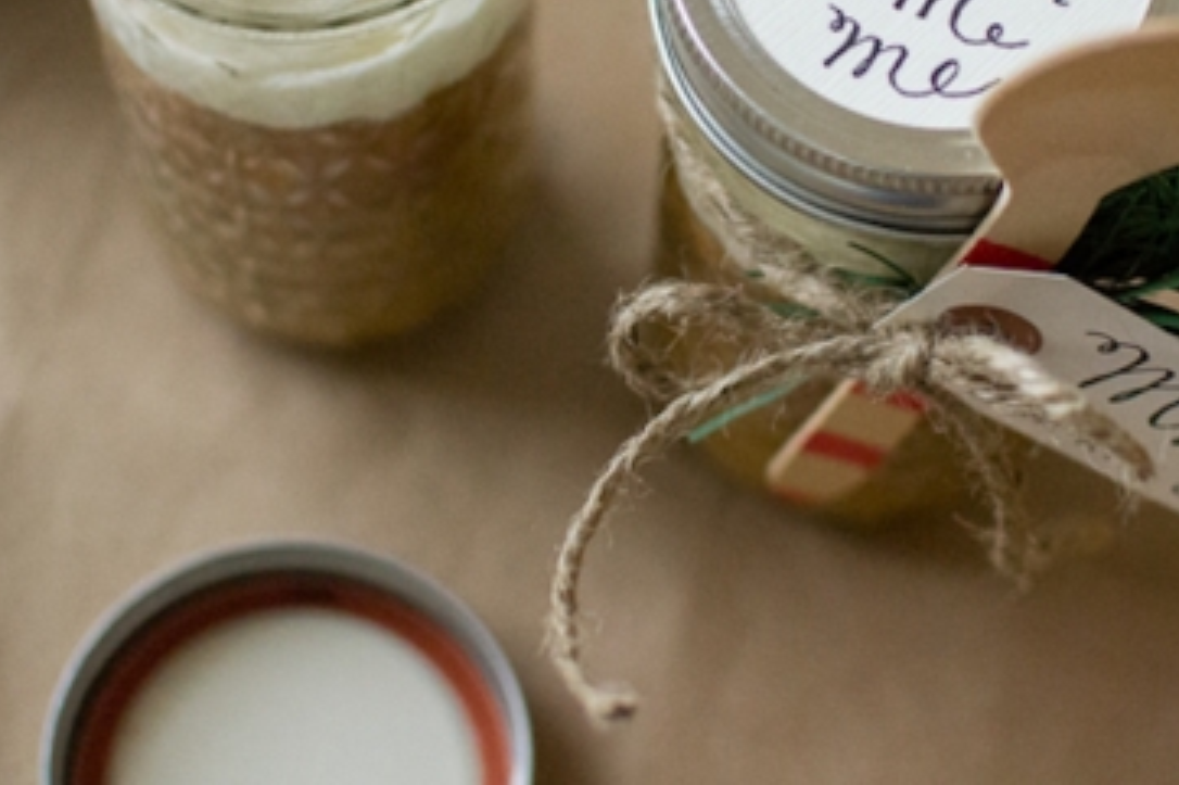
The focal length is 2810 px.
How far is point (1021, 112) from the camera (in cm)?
33.2
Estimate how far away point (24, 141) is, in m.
0.483
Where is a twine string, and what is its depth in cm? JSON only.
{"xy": [793, 359], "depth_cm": 36.8}
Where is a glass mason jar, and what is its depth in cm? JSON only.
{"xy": [884, 17], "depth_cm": 36.3}
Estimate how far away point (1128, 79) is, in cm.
32.9
